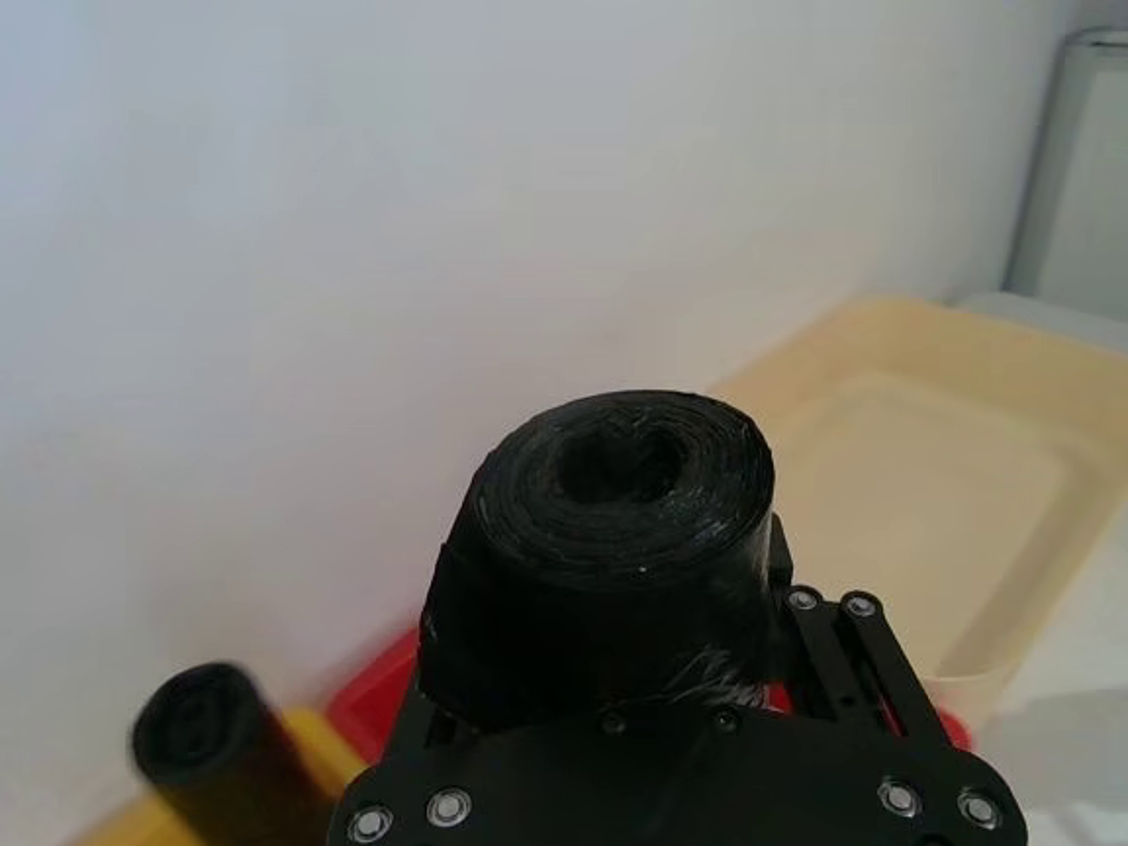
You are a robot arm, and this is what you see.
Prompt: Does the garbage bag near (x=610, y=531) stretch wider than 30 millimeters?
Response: Yes.

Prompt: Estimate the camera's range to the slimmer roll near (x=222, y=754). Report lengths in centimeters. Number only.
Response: 23.4

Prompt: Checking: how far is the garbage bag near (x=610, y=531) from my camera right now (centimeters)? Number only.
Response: 11.9

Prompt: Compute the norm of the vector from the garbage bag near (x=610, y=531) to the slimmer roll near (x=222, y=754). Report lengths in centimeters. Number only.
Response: 18.4

